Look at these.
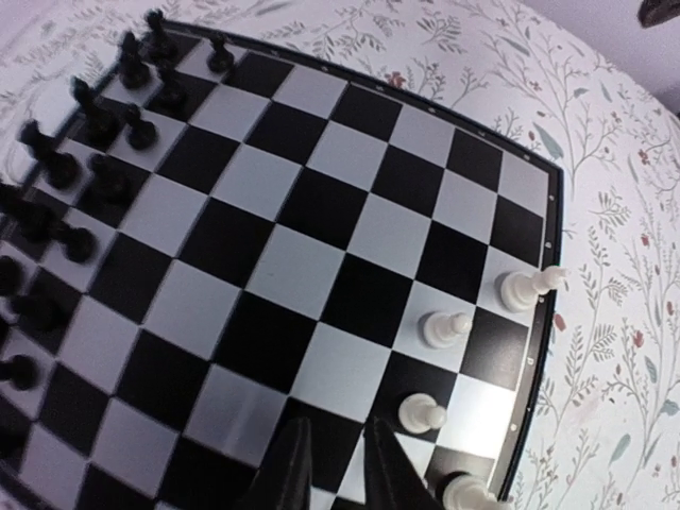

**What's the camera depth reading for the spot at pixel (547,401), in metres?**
Approx. 0.158 m.

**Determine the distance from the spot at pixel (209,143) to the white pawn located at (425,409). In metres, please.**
Approx. 0.150 m.

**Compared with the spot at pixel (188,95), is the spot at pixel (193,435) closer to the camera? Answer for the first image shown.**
Yes.

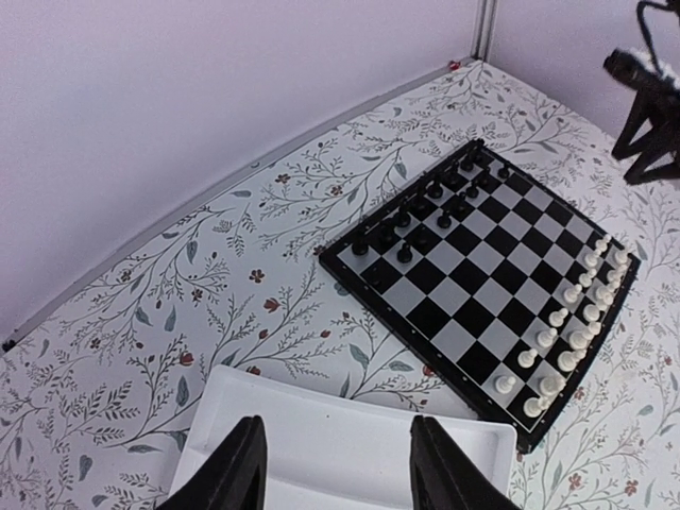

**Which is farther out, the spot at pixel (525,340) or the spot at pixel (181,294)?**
The spot at pixel (181,294).

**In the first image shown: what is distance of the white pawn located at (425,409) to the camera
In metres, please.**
Approx. 0.130 m.

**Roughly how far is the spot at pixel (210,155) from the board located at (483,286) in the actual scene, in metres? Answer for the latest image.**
Approx. 0.373 m.

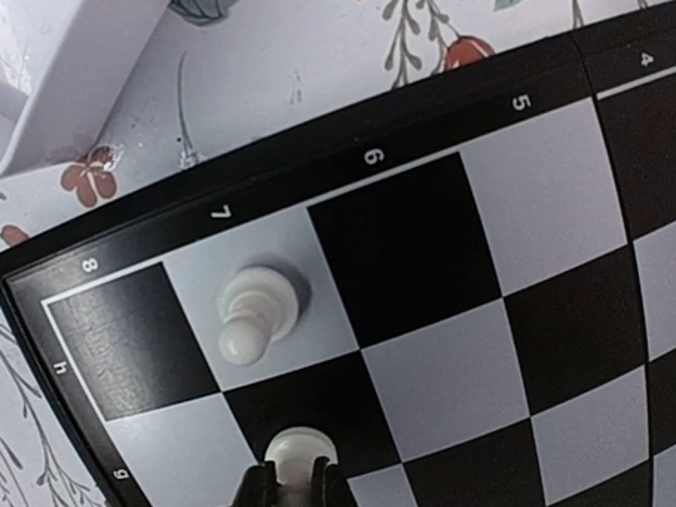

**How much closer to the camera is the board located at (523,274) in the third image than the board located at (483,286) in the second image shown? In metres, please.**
0.239 m.

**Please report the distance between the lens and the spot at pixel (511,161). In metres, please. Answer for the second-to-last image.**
Approx. 0.459 m.

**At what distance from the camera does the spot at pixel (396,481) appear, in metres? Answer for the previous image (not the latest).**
Approx. 0.260 m.

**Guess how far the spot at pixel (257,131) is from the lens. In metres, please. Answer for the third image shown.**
Approx. 0.109 m.

